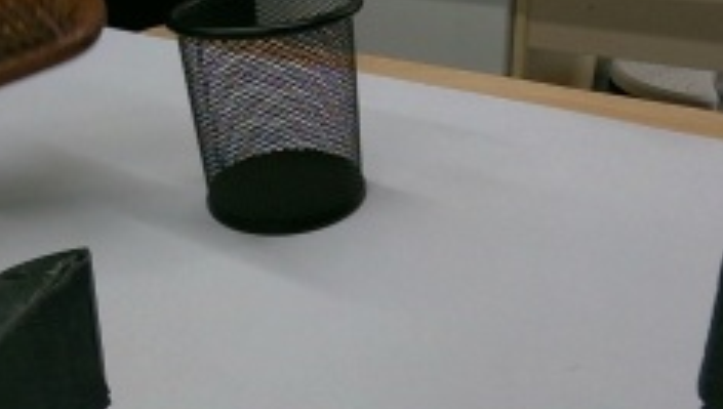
Any idea how far the surface at (66, 182) is from the surface at (635, 56), in m? Leave out the unit.
1.31
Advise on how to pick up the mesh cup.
Grip it gently around its sides and keep it upright, so the thin mesh doesn't bend.
The surface at (66, 182) — depth, in m? Leave out the unit.
0.38
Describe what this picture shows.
A black wire mesh cup stands on a white table with a wood-coloured edge, with part of a brown object at the upper left and dark gripper fingers at the lower corners.
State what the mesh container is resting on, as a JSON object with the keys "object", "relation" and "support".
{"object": "mesh container", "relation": "on", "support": "white tabletop"}
between the pen cup located at (278, 99) and the surface at (379, 23) which is further from camera
surface at (379, 23)
